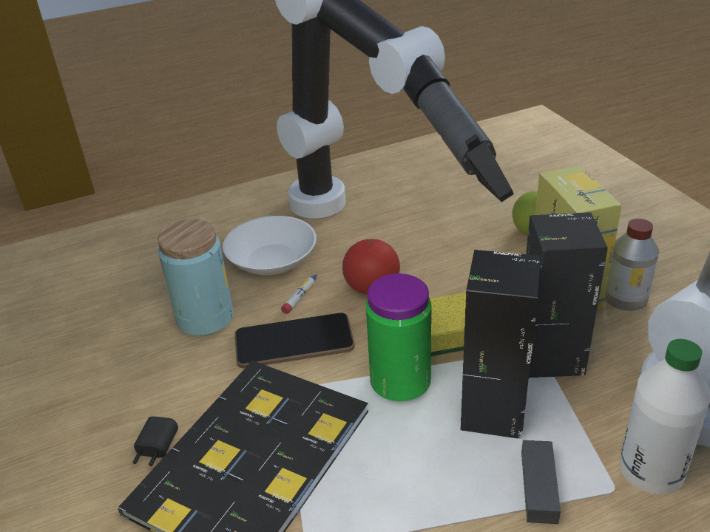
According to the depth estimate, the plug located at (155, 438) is 84.7 cm from the camera.
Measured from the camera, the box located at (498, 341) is 76.5 cm away.
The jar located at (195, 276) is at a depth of 95.1 cm.
